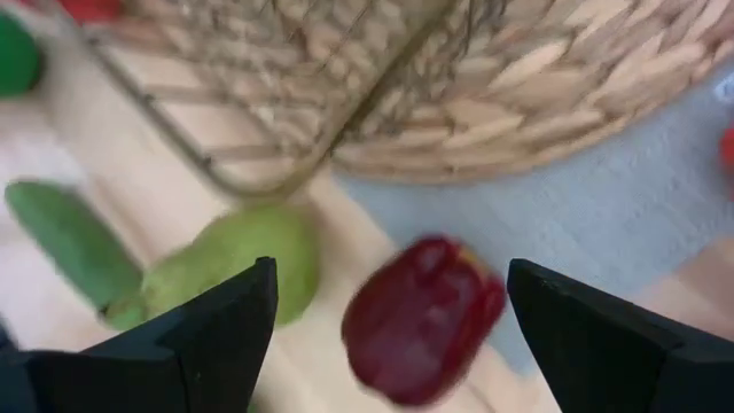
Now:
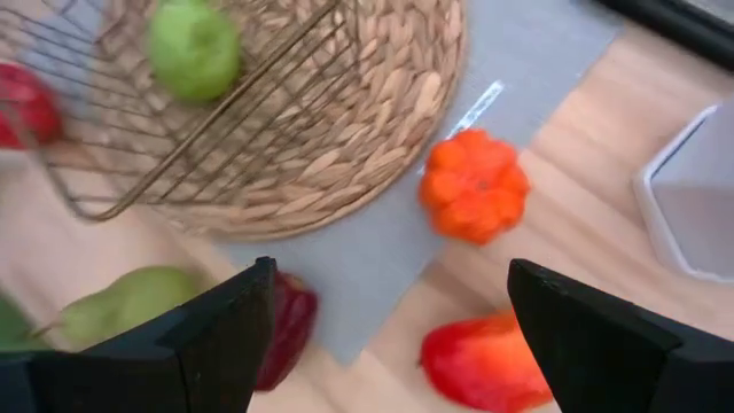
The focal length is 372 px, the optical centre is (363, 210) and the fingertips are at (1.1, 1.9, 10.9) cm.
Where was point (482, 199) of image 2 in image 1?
out of view
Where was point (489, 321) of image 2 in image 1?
out of view
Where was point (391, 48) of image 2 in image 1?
out of view
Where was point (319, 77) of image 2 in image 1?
out of view
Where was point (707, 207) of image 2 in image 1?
out of view
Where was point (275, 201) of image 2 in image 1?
[440, 126]
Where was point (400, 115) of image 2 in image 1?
out of view
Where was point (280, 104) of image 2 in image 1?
out of view
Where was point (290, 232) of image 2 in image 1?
[460, 175]
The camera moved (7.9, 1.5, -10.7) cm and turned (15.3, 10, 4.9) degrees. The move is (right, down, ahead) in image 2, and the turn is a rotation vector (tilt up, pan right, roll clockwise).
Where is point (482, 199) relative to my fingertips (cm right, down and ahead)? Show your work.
In image 1: out of view, so can't triangulate
Depth ≈ 24.3 cm
Right of the camera = (x - centre x) · depth / focal length = (482 - 363) · 24.3 / 372 = 7.8 cm
Down from the camera = (y - centre y) · depth / focal length = (199 - 210) · 24.3 / 372 = -0.7 cm
Offset = (right, down, depth) - fingertips = (7.8, -0.7, 24.3) - (1.1, 1.9, 10.9) = (6.7, -2.6, 13.4) cm
If I closed now, would that point be between the fingertips? no
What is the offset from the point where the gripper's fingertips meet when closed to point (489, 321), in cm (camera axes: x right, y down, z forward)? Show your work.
In image 1: out of view, so can't triangulate
Depth ≈ 25.2 cm
Right of the camera = (x - centre x) · depth / focal length = (489 - 363) · 25.2 / 372 = 8.5 cm
Down from the camera = (y - centre y) · depth / focal length = (321 - 210) · 25.2 / 372 = 7.5 cm
Offset = (right, down, depth) - fingertips = (8.5, 7.5, 25.2) - (1.1, 1.9, 10.9) = (7.4, 5.6, 14.3) cm
If I closed now, would that point be between the fingertips? no
